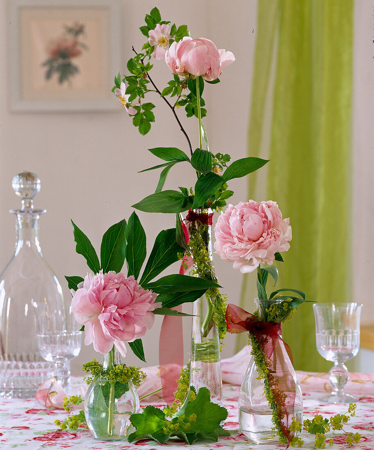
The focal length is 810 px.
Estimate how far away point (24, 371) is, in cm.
138.8
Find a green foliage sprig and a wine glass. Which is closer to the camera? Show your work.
Green foliage sprig: at (182, 421), depth ≈ 102.5 cm
Wine glass: at (337, 343), depth ≈ 127.5 cm
Depths: 102.5 < 127.5
Closer to the camera: green foliage sprig
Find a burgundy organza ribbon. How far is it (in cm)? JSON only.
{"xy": [271, 353], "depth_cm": 101.2}
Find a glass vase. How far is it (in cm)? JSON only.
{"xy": [203, 317], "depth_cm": 108.3}
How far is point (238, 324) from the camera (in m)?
1.031
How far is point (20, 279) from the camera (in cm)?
139.6
